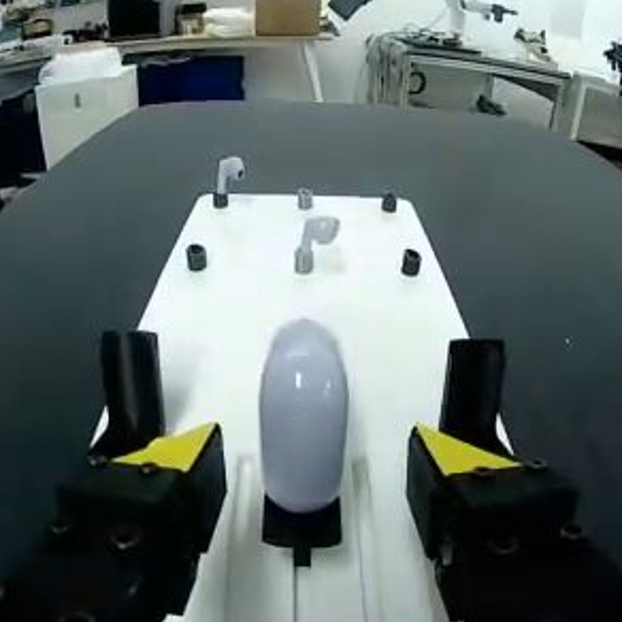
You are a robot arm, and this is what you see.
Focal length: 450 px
1. camera-relative depth of the white board seen at (361, 295) versus the pale lilac earbud case seen at (303, 410): farther or closer?
farther
2. Toward the white board seen at (361, 295), does the pale lilac earbud case seen at (303, 410) need to move up or down in the image?
up
3. Would the gripper, opening to 1 cm, be wide enough for the pale lilac earbud case seen at (303, 410)? True or false?
false
